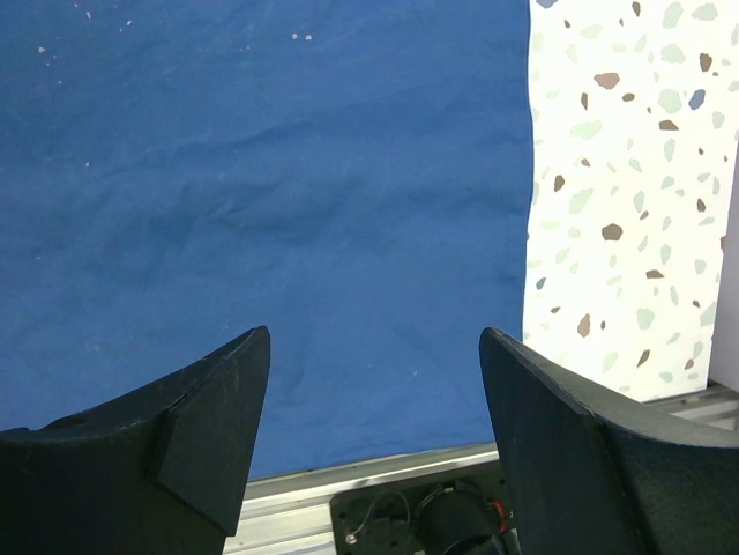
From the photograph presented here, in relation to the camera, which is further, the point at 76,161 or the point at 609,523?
the point at 76,161

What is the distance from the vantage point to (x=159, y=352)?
0.315 m

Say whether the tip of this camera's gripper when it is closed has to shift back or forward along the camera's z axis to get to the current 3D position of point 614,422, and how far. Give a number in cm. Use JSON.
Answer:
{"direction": "back", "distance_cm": 7.7}

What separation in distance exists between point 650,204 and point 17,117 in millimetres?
442

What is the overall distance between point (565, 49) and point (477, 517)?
1.183 feet

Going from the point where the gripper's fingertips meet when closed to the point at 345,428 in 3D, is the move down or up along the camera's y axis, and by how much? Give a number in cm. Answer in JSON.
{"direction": "down", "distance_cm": 9.5}

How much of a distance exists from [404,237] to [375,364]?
9.9cm

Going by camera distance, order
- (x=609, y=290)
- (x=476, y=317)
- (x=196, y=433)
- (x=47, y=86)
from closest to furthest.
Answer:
1. (x=196, y=433)
2. (x=47, y=86)
3. (x=476, y=317)
4. (x=609, y=290)

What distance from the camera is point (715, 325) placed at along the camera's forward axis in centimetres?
40.7

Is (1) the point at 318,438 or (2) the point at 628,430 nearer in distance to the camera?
(2) the point at 628,430

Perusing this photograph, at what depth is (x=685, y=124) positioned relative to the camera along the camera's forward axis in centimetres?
35.0

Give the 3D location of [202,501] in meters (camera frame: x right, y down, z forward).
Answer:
(-0.036, 0.044, 0.092)

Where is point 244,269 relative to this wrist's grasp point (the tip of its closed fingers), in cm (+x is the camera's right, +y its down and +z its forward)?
(-9.0, -2.8, 16.0)

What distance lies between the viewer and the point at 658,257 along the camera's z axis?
377 mm

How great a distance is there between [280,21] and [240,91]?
0.048 meters

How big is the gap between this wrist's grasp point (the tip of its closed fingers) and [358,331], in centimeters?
18.9

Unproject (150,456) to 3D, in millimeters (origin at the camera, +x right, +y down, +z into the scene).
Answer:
(-36, 27, 72)

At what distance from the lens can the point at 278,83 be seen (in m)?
0.282

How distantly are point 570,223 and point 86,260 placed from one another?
34.6 cm

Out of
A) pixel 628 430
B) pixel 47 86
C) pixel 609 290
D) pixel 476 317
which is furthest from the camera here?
pixel 609 290

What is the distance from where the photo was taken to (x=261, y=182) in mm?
294

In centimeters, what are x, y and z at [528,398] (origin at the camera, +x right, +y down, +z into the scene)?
(3.4, 2.6, 10.3)

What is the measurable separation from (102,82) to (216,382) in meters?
0.251

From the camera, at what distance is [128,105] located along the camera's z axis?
0.885 ft

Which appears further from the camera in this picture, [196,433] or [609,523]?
[196,433]

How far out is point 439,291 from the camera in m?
0.341

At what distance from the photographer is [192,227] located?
29.3cm
